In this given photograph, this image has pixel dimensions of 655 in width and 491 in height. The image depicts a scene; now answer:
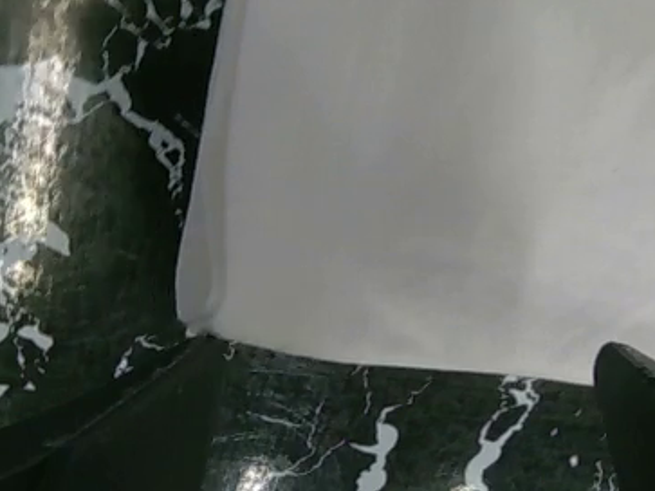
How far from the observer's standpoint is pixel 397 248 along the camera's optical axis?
0.569ft

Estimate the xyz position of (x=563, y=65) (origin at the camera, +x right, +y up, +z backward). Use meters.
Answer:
(0.055, 0.042, -0.159)

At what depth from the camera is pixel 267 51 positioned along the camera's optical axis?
0.498ft

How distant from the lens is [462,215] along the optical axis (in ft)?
0.564

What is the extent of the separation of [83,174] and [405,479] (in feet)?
0.399

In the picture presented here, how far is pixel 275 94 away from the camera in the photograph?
156 mm

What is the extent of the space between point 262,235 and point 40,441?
8.2cm

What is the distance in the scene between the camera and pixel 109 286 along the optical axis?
170 millimetres

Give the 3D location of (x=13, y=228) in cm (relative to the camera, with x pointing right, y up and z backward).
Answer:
(-6.8, 0.4, -16.2)

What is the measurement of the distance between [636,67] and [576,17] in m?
0.020

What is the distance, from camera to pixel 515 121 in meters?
0.163

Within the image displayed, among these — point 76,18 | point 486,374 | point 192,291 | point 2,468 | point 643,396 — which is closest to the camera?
point 2,468

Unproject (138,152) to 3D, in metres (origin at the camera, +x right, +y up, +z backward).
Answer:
(-0.040, 0.020, -0.158)

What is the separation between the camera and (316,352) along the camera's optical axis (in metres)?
0.183

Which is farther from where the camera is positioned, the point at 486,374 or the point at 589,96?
the point at 486,374

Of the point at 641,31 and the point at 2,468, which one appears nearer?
the point at 2,468

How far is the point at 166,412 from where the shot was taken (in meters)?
0.122

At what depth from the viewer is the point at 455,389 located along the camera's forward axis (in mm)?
194

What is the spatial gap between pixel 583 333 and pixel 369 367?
0.061m

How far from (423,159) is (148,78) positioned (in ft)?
0.204

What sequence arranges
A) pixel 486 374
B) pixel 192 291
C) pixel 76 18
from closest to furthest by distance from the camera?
pixel 76 18 < pixel 192 291 < pixel 486 374

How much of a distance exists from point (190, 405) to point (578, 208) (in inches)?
4.15

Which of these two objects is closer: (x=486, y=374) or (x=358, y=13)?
(x=358, y=13)
